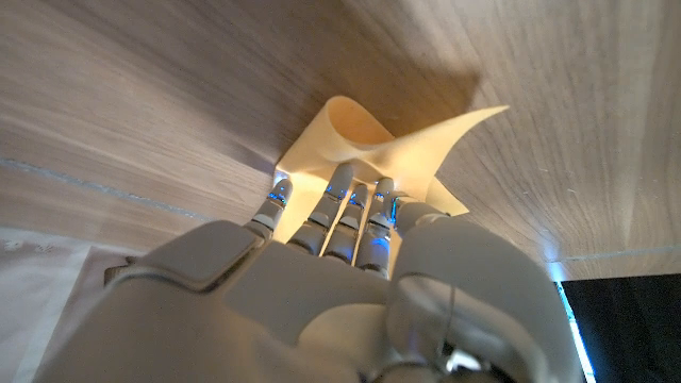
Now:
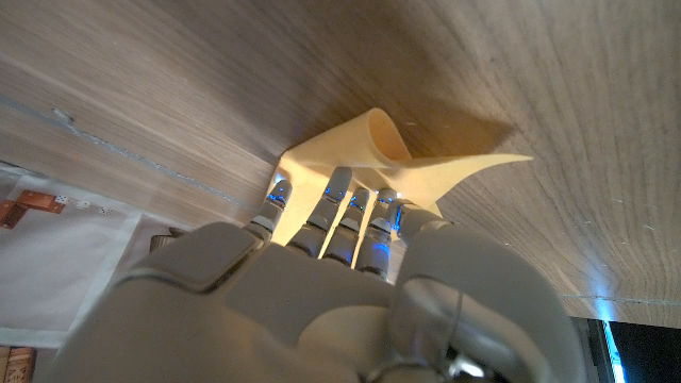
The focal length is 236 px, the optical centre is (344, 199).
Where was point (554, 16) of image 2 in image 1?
out of view
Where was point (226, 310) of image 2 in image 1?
on the gripper
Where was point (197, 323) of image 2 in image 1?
on the gripper
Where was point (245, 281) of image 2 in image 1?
on the gripper
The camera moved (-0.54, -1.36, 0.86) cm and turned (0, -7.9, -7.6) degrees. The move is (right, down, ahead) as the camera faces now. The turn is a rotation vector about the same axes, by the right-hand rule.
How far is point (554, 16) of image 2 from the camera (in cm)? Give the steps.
Same point in image 1: out of view, so can't triangulate
Depth by eye ≈ 8.3 cm
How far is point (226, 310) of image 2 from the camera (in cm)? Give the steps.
Same point in image 1: it moves with the camera, so can't triangulate
Depth by eye ≈ 5.3 cm
